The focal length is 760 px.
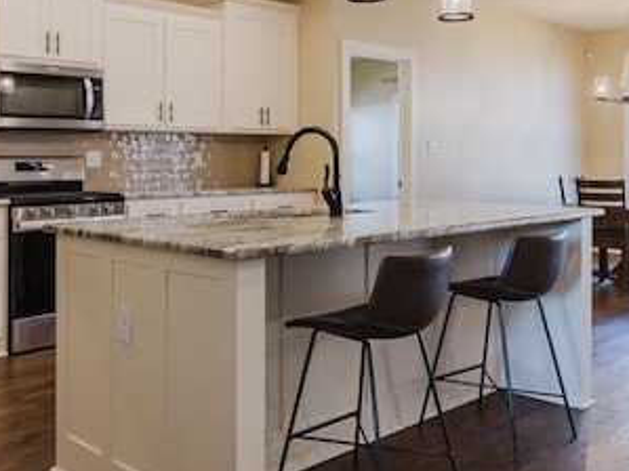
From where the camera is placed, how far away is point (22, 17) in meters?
4.44

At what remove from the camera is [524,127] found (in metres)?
7.92

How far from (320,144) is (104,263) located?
356 centimetres

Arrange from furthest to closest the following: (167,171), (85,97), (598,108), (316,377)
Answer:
(598,108)
(167,171)
(85,97)
(316,377)

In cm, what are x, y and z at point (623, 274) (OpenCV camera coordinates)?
(257, 31, 642)

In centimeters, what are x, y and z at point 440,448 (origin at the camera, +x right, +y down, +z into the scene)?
(48, 81, 301)

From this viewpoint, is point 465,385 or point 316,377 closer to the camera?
point 316,377

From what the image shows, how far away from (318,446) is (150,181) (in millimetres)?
3175

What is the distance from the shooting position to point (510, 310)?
3658mm

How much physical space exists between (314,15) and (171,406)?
13.9ft

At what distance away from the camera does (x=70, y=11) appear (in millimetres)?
4651

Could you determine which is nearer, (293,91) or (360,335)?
(360,335)

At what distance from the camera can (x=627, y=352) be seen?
14.5 ft

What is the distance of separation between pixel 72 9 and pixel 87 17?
0.36 feet

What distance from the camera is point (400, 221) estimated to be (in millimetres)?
2775

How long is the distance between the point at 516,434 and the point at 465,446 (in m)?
0.26

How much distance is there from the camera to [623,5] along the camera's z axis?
23.8 ft

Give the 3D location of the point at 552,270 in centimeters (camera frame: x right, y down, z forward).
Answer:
(92, 13, 298)

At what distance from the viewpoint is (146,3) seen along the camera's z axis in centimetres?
514

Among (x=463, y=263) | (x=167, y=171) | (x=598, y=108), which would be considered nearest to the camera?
(x=463, y=263)

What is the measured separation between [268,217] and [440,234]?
0.69 m

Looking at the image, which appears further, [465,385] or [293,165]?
[293,165]

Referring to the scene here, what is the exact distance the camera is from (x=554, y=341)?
3.57 metres
